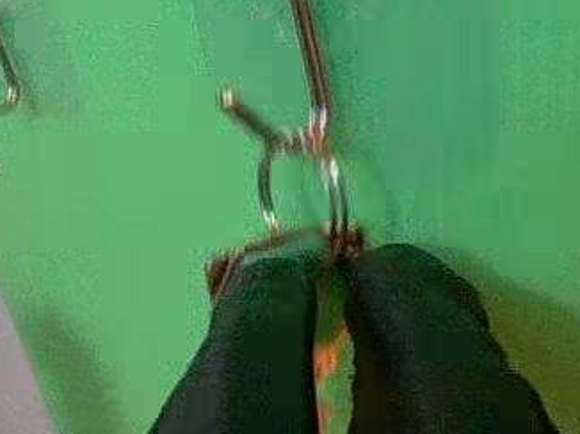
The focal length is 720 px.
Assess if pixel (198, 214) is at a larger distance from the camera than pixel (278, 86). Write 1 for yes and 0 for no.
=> 1
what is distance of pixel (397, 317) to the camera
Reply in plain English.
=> About 8 centimetres.
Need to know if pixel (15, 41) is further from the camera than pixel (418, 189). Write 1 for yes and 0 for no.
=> 1
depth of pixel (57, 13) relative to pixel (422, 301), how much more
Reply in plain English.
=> Pixel (57, 13) is farther by 6 centimetres.
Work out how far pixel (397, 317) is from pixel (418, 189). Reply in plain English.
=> Roughly 2 centimetres in a straight line.
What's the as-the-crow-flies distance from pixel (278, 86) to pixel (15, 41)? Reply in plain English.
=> Straight line: 9 centimetres.
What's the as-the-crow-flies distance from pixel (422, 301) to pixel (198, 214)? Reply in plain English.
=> Best guess: 7 centimetres.
